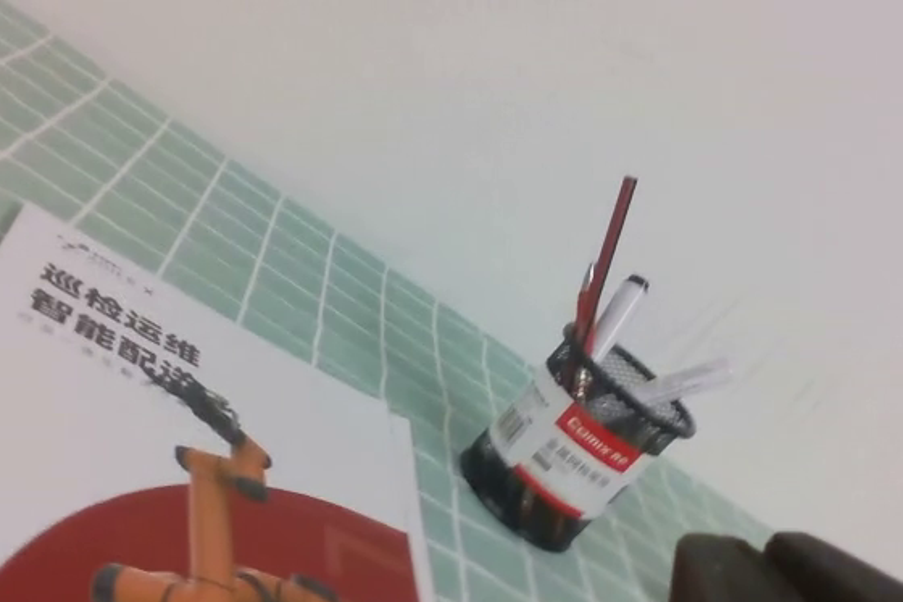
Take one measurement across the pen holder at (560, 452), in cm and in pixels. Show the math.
Physical size ≈ 13.3 cm
Edge pixels: (495, 515), (644, 367)
Size in the image = √((644 − 495)² + (515 − 367)²) = 210 px
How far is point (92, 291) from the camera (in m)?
0.481
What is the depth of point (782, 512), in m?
0.881
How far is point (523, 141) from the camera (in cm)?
76.3
